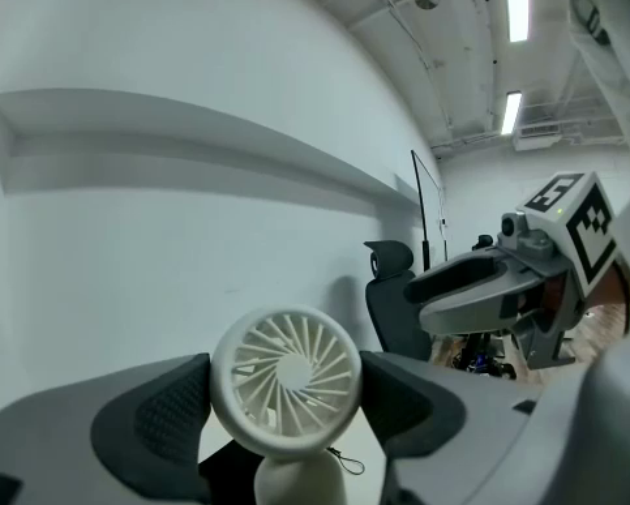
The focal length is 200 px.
Give me the range from the camera to point 425,206. ~46.9 inches.
What distance is the fan at 287,377 from the camera at? ~2.6 inches.
Of point 380,229 and point 187,111, which sits deeper in the scene? Point 380,229.
Which one is closer to the lens, point 367,277 or point 363,432, in this image? Point 363,432.
distance from camera to point 240,371? ~2.5 inches.
More than 32 inches between the camera and point 145,321? Reply YES or NO. NO.
